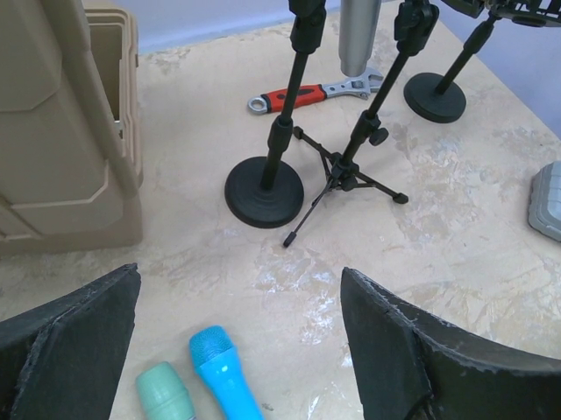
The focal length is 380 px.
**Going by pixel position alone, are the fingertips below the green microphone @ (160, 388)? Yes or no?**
No

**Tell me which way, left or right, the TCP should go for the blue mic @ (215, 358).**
Left

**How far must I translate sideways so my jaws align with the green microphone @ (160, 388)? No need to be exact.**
Left: 9 cm

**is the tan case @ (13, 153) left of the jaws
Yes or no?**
Yes

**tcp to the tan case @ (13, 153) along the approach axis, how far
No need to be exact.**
~5 cm

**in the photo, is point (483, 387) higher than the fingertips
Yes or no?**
No

